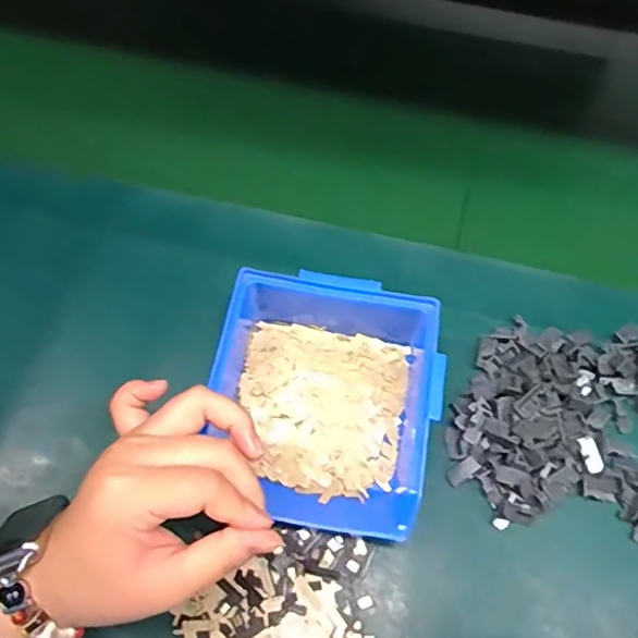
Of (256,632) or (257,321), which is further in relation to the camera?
(257,321)

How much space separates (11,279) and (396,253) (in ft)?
0.951

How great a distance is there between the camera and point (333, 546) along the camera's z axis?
365mm

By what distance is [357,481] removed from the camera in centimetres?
37.6

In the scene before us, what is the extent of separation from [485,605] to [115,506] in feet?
0.727

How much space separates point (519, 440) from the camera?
376 millimetres

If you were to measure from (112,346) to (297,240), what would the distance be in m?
0.157

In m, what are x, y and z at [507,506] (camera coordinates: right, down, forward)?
(0.112, 0.111, 0.371)

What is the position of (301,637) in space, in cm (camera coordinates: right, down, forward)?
(-1.0, 17.6, 34.7)

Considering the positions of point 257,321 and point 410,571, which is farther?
point 257,321

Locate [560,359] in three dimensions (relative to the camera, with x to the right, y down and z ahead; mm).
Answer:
(154, 26, 401)

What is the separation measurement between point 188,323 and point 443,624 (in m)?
0.262

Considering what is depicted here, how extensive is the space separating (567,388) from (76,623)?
0.995 feet

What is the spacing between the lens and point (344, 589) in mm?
358

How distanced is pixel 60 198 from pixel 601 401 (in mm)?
419

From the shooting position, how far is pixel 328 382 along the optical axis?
15.71 inches

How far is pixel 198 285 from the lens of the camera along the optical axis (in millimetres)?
468

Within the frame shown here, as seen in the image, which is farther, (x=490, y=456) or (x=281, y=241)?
(x=281, y=241)

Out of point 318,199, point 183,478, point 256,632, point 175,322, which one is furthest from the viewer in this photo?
point 318,199

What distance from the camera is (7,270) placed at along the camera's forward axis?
18.72 inches

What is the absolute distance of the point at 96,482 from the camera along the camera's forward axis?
26.6 centimetres

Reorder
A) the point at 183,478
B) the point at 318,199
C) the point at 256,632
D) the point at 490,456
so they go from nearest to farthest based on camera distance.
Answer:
the point at 183,478, the point at 256,632, the point at 490,456, the point at 318,199

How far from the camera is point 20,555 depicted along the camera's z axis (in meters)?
0.281
